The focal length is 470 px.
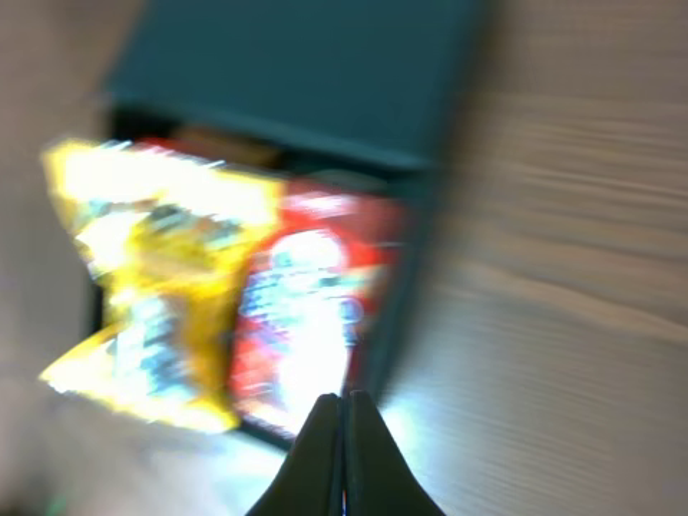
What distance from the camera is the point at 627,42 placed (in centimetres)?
25.2

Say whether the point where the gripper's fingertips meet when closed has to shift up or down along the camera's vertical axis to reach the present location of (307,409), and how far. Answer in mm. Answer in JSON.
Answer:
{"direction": "down", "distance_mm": 48}

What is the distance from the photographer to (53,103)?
1.272 ft

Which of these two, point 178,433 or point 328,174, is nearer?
point 328,174

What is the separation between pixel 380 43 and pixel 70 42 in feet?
0.93

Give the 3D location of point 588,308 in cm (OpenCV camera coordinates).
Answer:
(14.7, 3.1, 28.1)

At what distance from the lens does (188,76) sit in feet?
0.86

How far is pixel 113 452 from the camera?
1.428ft

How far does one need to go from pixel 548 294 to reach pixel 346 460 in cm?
24.9

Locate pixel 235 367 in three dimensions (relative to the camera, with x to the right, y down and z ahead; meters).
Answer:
(-0.063, 0.064, 0.270)

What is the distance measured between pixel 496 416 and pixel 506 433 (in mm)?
13

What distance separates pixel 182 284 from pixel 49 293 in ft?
0.79

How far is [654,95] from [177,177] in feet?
0.87

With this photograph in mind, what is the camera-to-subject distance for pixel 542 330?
0.29 meters

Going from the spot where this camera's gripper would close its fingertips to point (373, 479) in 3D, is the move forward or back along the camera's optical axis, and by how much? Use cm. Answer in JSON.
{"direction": "back", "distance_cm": 3.5}

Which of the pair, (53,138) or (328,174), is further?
(53,138)

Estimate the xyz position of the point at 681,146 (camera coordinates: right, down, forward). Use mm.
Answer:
(183, -60, 253)

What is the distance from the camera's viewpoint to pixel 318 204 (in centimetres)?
23.5

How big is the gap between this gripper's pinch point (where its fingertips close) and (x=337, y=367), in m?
0.15

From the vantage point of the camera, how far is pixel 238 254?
0.26 metres

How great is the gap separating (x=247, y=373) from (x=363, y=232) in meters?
0.11

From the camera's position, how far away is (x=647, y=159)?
0.849ft

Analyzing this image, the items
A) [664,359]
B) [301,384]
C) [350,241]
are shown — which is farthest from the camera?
[664,359]

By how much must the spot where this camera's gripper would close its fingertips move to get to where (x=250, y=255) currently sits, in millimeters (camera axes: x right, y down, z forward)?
(-50, -36, 159)

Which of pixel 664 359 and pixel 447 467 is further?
pixel 447 467

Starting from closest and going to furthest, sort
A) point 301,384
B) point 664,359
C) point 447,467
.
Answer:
point 301,384, point 664,359, point 447,467

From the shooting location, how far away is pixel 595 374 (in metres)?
0.29
